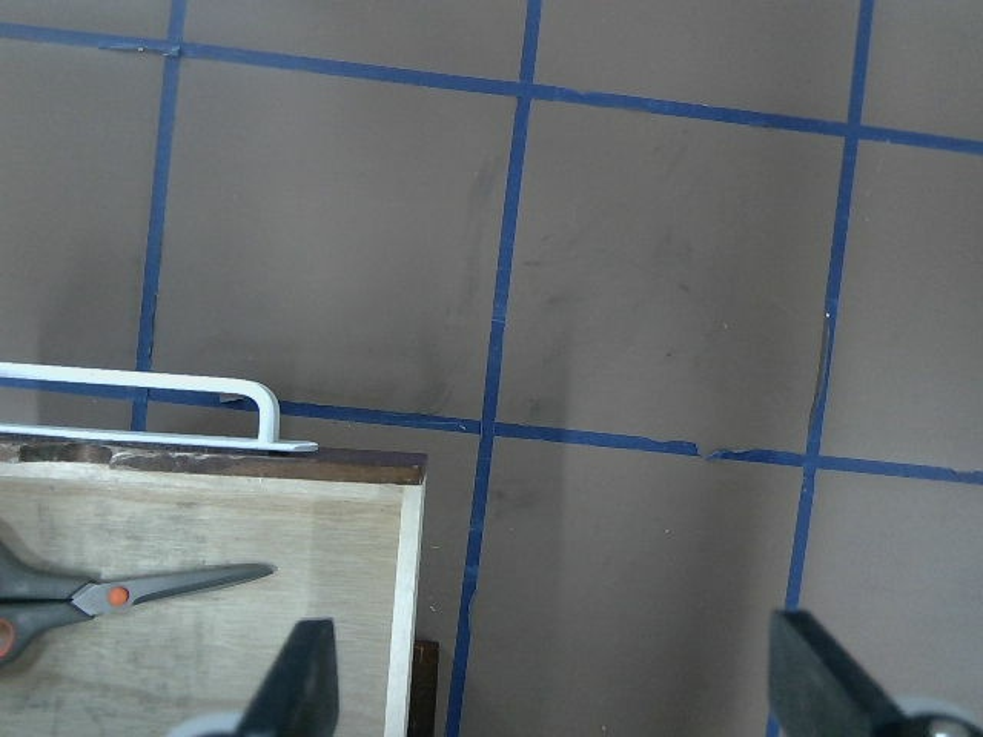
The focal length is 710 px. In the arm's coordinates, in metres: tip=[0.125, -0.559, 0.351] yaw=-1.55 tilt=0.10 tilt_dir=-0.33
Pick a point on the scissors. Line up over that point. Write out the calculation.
Scissors: pixel (39, 599)
Spot straight below the gripper: (497, 449)
Gap right in the picture ≈ -0.239 m
Gap up in the picture ≈ -0.055 m
Picture right, in the arm's axes = (cos(yaw), sin(yaw)) = (cos(-1.55), sin(-1.55)) = (0.021, -1.000)
Picture up, in the arm's axes = (-sin(yaw), cos(yaw)) = (1.000, 0.021)
Move = gap right * picture right + gap up * picture up = -0.239 * (0.021, -1.000) + (-0.055) * (1.000, 0.021) = (-0.060, 0.238) m
New position = tip + move = (0.125, -0.559) + (-0.060, 0.238) = (0.065, -0.321) m
Length of the move = sqrt((-0.060)^2 + 0.238^2) = 0.245 m
Lined up already (within 0.02 m)? 0.245 >= 0.02, so no
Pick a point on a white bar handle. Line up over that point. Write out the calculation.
White bar handle: pixel (189, 380)
Spot straight below the gripper: (497, 449)
Gap right in the picture ≈ -0.152 m
Gap up in the picture ≈ 0.055 m
Picture right, in the arm's axes = (cos(yaw), sin(yaw)) = (cos(-1.55), sin(-1.55)) = (0.021, -1.000)
Picture up, in the arm's axes = (-sin(yaw), cos(yaw)) = (1.000, 0.021)
Move = gap right * picture right + gap up * picture up = -0.152 * (0.021, -1.000) + 0.055 * (1.000, 0.021) = (0.052, 0.153) m
New position = tip + move = (0.125, -0.559) + (0.052, 0.153) = (0.177, -0.406) m
Length of the move = sqrt(0.052^2 + 0.153^2) = 0.162 m
Lined up already (within 0.02 m)? 0.162 >= 0.02, so no
